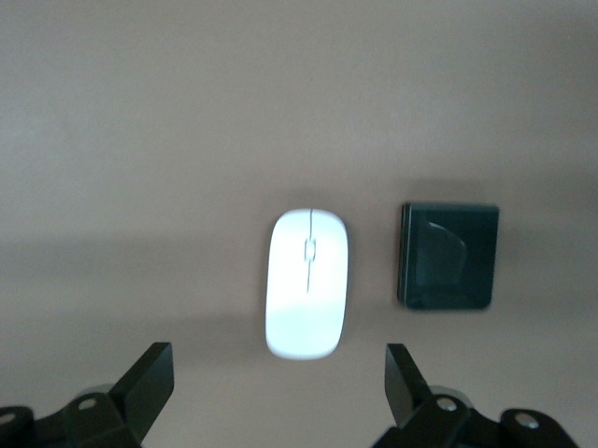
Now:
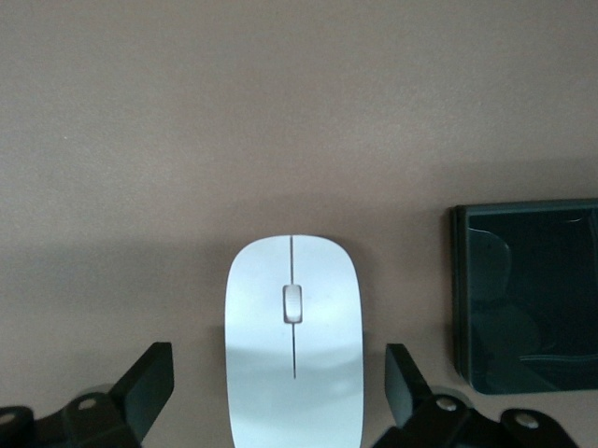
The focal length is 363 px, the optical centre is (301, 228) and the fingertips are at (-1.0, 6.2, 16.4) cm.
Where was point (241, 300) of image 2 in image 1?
[280, 246]
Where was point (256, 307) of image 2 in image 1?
[287, 254]
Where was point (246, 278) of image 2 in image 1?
[282, 234]
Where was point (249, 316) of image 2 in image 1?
[283, 257]
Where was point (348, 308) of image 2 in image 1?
[340, 262]
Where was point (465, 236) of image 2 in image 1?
[409, 222]
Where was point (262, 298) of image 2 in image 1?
[291, 248]
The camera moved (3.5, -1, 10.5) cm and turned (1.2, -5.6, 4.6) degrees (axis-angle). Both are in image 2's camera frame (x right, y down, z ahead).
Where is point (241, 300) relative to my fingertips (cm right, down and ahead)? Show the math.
In image 1: (280, 246)
Lens distortion: small
Without the rotation = (280, 246) rotated by (-1.2, 5.6, -4.6) degrees = (317, 254)
Shift in x = 317 - 241 = 76 px
Pixels from centre = 317 - 301 = 16 px
Depth = (focal length * move right - pixels from centre * move ahead) / shift = (363 * 3.5 - 16 * 10.5) / 76 = (1270.5 - 168) / 76 = 1102.5 / 76 = 14.5 cm
Right of the camera = (x - centre x) * depth / focal length = (241 - 301) * 14.5 / 363 = -2.4 cm
Down from the camera = (y - centre y) * depth / focal length = (300 - 228) * 14.5 / 363 = 2.9 cm
Offset = (right, down, depth) - fingertips = (-2.4, 2.9, 14.5) - (-1.0, 6.2, 16.4) = (-1.4, -3.3, -1.9) cm
Would closing now pinch that exact spot? no
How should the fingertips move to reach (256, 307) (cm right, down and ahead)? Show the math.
In image 1: (287, 254)
Lens distortion: small
Without the rotation = (287, 254) rotated by (-1.2, 5.6, -4.6) degrees = (325, 261)
Shift in x = 325 - 256 = 69 px
Pixels from centre = 325 - 301 = 24 px
Depth = (focal length * move right - pixels from centre * move ahead) / shift = (363 * 3.5 - 24 * 10.5) / 69 = (1270.5 - 252) / 69 = 1018.5 / 69 = 14.8 cm
Right of the camera = (x - centre x) * depth / focal length = (256 - 301) * 14.8 / 363 = -1.8 cm
Down from the camera = (y - centre y) * depth / focal length = (307 - 228) * 14.8 / 363 = 3.2 cm
Offset = (right, down, depth) - fingertips = (-1.8, 3.2, 14.8) - (-1.0, 6.2, 16.4) = (-0.8, -3.0, -1.6) cm
Would closing now pinch that exact spot? no
